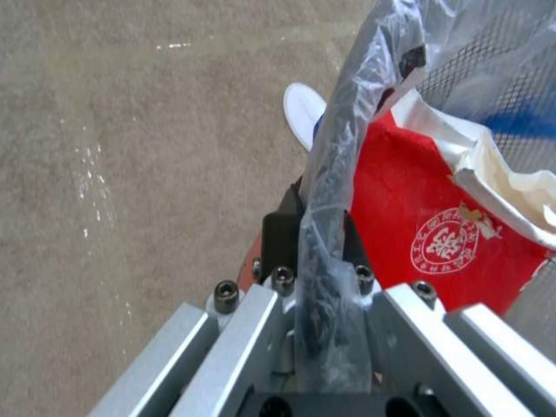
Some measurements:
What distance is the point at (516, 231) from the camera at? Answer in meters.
About 0.142 m.
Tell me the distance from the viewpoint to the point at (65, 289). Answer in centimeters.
Around 34.7 cm.
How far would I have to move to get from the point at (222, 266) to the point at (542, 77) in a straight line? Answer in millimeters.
Around 373 mm.
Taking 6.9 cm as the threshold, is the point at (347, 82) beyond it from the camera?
Yep.
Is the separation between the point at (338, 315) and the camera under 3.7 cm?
Nope.
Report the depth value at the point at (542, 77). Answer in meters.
It's roughly 0.141 m from the lens.
